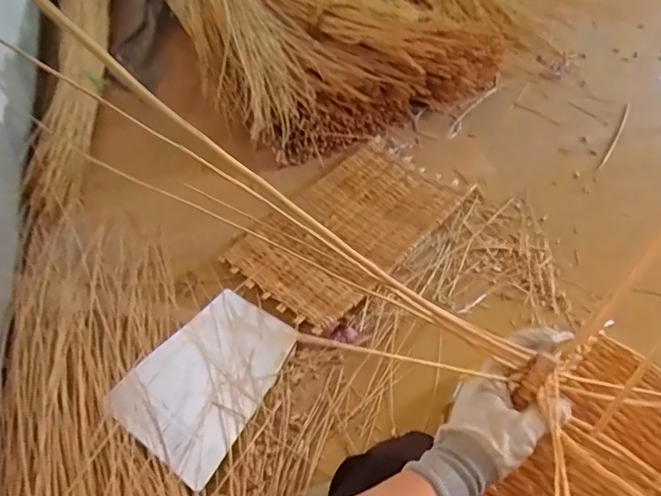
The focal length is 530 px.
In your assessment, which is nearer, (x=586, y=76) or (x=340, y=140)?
(x=340, y=140)

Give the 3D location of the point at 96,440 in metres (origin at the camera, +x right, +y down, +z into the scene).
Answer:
(-0.391, 0.323, 0.889)

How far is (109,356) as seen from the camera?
3.388 ft

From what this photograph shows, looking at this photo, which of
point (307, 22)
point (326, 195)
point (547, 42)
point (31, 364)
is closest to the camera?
point (31, 364)

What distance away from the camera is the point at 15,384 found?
97.3 cm

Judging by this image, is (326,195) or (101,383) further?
(326,195)

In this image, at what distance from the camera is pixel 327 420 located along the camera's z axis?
3.150ft

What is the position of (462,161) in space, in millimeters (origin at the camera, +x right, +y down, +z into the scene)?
(342, -222, 1371)

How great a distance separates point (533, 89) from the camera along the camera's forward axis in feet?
5.026

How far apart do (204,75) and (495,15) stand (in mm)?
968

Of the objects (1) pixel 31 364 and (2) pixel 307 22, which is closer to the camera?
(1) pixel 31 364

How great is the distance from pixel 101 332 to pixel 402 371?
0.608 meters

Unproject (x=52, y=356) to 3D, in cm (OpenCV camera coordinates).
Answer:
(-52.8, 20.6, 100.8)

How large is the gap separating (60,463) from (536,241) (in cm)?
103.2

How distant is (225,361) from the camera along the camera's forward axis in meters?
1.029

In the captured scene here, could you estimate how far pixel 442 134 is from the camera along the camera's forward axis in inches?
56.70

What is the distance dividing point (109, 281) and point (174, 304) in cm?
16.5

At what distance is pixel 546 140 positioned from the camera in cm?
140.4

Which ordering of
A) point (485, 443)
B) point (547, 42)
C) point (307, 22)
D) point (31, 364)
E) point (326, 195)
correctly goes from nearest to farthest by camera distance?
1. point (485, 443)
2. point (31, 364)
3. point (326, 195)
4. point (307, 22)
5. point (547, 42)

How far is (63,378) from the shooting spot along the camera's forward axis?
0.994m

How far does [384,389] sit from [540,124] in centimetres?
88.8

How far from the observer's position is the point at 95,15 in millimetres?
1821

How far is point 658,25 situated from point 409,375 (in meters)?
1.481
